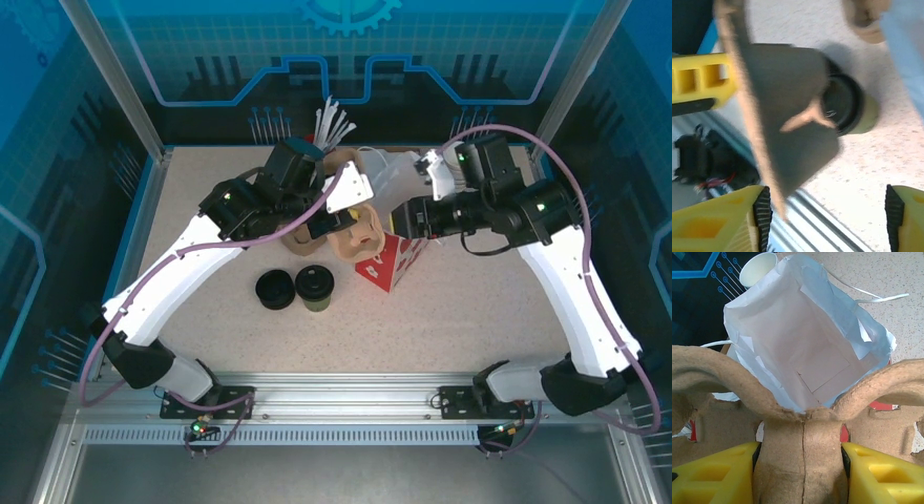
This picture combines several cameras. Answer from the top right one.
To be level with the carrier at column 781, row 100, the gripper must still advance 37 mm.
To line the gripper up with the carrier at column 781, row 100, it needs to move 19 mm to the left.
